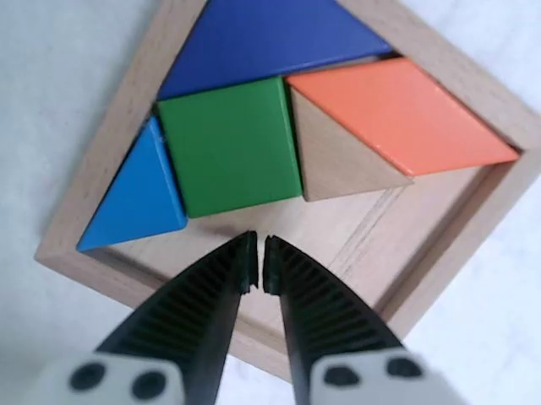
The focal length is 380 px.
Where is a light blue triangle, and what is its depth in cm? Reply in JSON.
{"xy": [136, 198], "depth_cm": 11.8}
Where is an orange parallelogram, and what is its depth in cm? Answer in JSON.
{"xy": [401, 110], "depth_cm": 11.5}
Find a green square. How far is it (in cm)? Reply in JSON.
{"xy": [230, 143], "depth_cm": 11.4}
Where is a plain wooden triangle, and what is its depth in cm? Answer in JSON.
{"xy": [338, 169], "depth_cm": 11.9}
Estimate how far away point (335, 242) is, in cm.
13.3
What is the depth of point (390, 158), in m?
0.12
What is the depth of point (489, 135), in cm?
11.8
